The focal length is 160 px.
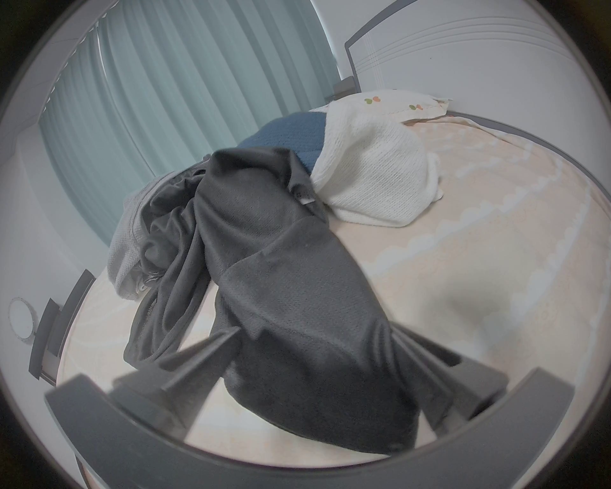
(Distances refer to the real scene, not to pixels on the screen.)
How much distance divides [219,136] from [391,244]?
1420 mm

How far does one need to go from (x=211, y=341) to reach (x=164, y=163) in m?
1.672

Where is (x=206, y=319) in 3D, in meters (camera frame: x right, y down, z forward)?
(-0.091, 0.068, 0.130)

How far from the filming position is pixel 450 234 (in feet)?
0.340

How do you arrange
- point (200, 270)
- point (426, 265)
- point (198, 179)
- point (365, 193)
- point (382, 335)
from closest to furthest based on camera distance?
point (382, 335) < point (426, 265) < point (365, 193) < point (200, 270) < point (198, 179)

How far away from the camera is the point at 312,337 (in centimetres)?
8.2

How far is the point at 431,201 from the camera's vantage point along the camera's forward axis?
120mm

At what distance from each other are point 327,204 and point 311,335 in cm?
12.0

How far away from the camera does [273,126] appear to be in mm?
160

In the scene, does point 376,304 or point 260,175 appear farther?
point 260,175

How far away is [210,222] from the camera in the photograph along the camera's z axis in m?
0.133

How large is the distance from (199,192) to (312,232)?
117mm

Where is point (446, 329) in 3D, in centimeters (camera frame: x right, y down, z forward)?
(7.7, 4.6, 6.5)

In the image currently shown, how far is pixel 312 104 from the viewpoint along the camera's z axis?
1.043m

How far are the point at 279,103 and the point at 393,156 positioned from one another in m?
1.328

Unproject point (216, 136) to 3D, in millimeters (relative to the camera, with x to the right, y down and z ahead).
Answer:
(-674, -828, 1019)

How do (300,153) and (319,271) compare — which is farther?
(300,153)

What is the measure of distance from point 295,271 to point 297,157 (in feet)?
0.347

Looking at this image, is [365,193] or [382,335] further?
[365,193]

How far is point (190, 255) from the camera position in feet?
0.481

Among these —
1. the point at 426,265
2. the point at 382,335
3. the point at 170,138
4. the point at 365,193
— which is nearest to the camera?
the point at 382,335

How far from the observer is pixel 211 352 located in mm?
60

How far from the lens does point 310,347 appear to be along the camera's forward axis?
8.1cm
